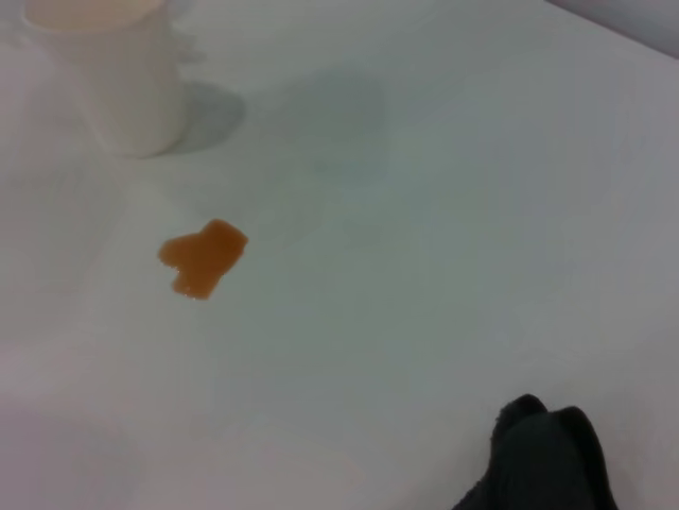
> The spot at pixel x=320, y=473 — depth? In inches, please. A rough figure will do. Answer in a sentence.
The distance between the lens and the spot at pixel x=320, y=473 is 9 inches.
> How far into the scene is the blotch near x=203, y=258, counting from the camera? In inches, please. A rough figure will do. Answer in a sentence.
In camera coordinates, the blotch near x=203, y=258 has a depth of 13 inches.
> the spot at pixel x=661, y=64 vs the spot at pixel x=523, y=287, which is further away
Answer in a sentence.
Of the spot at pixel x=661, y=64 and the spot at pixel x=523, y=287, the camera is farther from the spot at pixel x=661, y=64.
